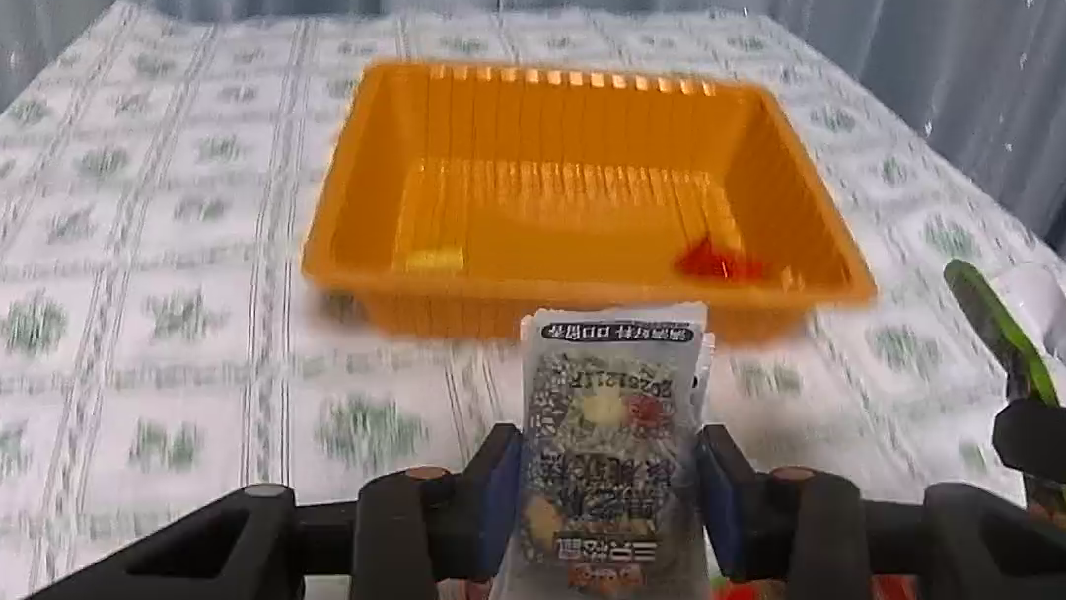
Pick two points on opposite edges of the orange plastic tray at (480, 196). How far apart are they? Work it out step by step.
Actual size ≈ 27.4 cm
Edge pixels: (320, 196), (836, 210)
Size in the image = √((836 − 320)² + (210 − 196)²) = 516 px
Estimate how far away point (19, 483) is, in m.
0.248
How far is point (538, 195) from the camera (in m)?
0.476
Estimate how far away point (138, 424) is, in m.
0.291
